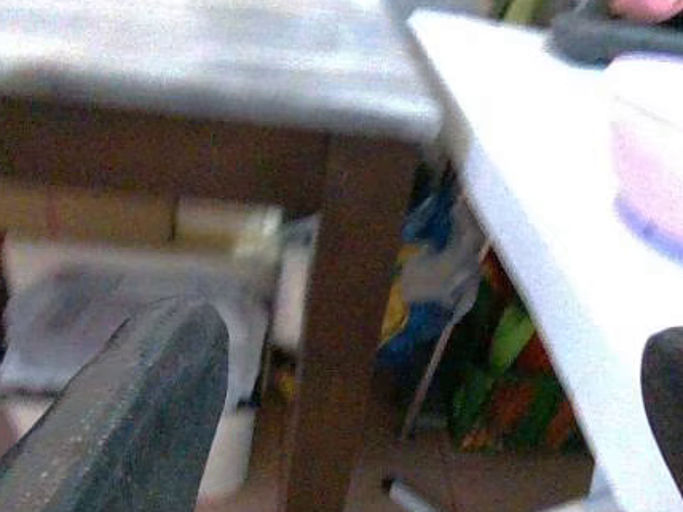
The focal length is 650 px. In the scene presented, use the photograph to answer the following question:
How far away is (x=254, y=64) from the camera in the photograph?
425 mm

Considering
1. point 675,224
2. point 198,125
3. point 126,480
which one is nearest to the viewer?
point 126,480

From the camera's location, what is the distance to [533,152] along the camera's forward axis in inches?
14.90

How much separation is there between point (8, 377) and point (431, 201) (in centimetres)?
58.7

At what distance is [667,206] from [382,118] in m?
0.183

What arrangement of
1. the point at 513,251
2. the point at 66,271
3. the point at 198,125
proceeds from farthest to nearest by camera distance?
the point at 66,271 → the point at 198,125 → the point at 513,251

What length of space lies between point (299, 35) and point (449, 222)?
44.8 centimetres

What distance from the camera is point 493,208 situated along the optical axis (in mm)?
349

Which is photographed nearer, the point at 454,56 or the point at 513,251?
the point at 513,251

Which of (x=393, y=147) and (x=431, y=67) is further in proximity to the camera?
(x=431, y=67)

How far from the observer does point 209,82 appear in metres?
0.387

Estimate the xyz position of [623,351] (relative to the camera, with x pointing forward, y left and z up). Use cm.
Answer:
(22.1, -10.1, -3.4)

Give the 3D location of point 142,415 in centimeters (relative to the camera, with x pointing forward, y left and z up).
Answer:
(7.0, 2.1, -1.7)

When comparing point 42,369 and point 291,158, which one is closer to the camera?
point 291,158

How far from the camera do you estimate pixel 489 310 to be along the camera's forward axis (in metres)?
0.924

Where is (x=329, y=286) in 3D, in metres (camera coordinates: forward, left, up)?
(0.477, 0.008, -0.023)

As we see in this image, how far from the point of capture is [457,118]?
1.441ft

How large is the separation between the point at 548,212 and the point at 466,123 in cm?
12.5

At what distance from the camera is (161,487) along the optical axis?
0.074 m

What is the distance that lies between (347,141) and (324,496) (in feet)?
1.258

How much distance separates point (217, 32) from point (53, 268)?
0.604m

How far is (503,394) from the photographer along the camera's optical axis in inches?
38.04

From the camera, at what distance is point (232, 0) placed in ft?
1.831
